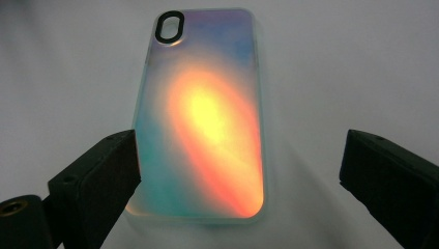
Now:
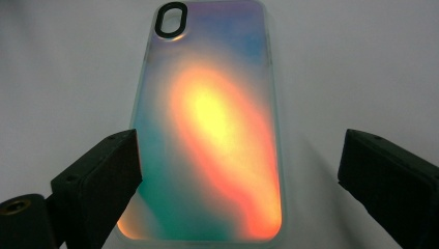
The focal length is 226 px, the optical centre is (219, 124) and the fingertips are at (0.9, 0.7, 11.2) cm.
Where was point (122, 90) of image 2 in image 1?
[126, 90]
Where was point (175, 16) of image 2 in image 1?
[173, 23]
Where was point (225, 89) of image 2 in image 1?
[217, 88]
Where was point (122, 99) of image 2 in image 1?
[126, 97]
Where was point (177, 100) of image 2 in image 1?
[175, 98]
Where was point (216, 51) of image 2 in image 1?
[210, 55]
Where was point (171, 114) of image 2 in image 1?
[169, 110]
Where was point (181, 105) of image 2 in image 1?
[179, 102]
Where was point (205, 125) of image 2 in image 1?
[199, 119]
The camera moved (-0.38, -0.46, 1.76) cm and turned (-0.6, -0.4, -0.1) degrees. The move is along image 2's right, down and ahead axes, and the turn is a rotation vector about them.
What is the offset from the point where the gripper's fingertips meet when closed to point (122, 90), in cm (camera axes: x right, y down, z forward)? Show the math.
Match in image 1: (126, 90)
Lens distortion: small
Corrected for the turn = (126, 90) rotated by (0.6, 0.4, 0.1) degrees = (128, 88)
Parallax in x = 128 - 122 = 6 px, too small to triangulate
Depth by eye ~ 13.3 cm
Right of the camera = (x - centre x) * depth / focal length = (122 - 219) * 13.3 / 226 = -5.7 cm
Down from the camera = (y - centre y) * depth / focal length = (90 - 124) * 13.3 / 226 = -2.0 cm
Offset = (right, down, depth) - fingertips = (-5.7, -2.0, 13.3) - (0.9, 0.7, 11.2) = (-6.6, -2.7, 2.1) cm
Between the fingers? no
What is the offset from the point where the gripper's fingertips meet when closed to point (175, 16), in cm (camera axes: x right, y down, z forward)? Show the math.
Match in image 1: (173, 23)
Lens distortion: small
Corrected for the turn = (173, 23) rotated by (0.6, 0.4, 0.1) degrees = (175, 20)
Parallax in y = 20 - 16 = 4 px, too small to triangulate
Depth by eye ~ 15.5 cm
Right of the camera = (x - centre x) * depth / focal length = (175 - 219) * 15.5 / 226 = -3.0 cm
Down from the camera = (y - centre y) * depth / focal length = (16 - 124) * 15.5 / 226 = -7.4 cm
Offset = (right, down, depth) - fingertips = (-3.0, -7.4, 15.5) - (0.9, 0.7, 11.2) = (-3.9, -8.1, 4.3) cm
Between the fingers? no
